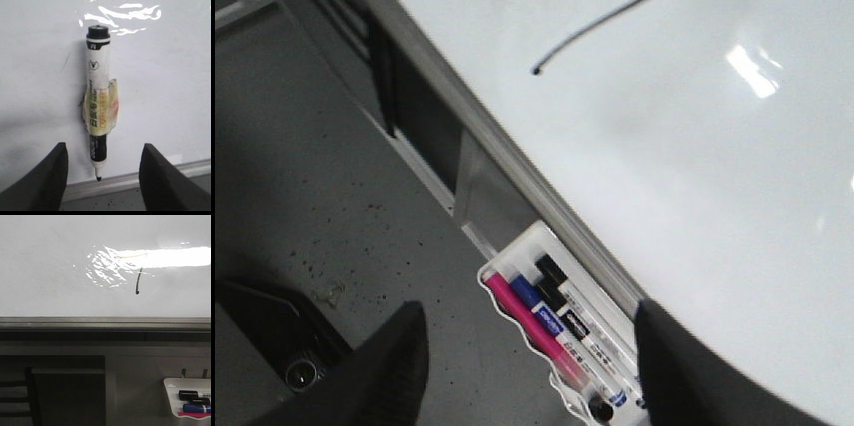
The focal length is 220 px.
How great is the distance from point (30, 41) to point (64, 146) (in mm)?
87

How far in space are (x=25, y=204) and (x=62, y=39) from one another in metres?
0.120

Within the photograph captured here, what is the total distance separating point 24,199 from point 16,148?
13.8 cm

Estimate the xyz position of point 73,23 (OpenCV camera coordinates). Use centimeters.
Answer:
(-2.3, -5.8, 15.1)

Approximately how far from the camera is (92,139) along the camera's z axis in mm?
176

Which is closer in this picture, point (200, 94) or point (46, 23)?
point (46, 23)

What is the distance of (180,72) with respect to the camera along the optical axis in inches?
7.25

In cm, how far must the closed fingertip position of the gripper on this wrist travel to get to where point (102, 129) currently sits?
5.3

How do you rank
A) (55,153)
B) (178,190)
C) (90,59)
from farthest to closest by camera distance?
1. (90,59)
2. (55,153)
3. (178,190)

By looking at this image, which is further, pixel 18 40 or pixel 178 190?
pixel 18 40

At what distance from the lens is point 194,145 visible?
225 mm

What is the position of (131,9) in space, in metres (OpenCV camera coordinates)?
(0.018, -0.068, 0.153)

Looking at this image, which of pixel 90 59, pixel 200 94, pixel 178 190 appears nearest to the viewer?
pixel 178 190

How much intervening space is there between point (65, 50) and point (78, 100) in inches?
1.67

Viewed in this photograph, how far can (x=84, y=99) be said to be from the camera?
0.575 ft

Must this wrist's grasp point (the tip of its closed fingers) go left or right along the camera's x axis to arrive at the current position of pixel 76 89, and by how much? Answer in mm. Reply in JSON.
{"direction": "left", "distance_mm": 24}

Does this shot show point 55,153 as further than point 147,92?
No

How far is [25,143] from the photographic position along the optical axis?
7.53 inches

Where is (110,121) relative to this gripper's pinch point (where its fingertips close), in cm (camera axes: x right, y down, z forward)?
(0.4, -1.5, 5.6)

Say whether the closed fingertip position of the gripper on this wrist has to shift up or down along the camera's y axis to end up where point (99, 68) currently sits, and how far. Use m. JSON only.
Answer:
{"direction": "up", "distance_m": 0.053}

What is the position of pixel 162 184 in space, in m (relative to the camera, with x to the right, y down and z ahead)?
(0.022, 0.030, 0.085)

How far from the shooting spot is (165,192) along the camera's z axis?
82mm

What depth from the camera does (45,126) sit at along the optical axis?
18.7cm

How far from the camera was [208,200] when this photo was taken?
7.0cm

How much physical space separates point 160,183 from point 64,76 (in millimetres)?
111

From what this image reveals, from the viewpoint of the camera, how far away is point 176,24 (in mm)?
164

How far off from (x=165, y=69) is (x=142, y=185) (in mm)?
102
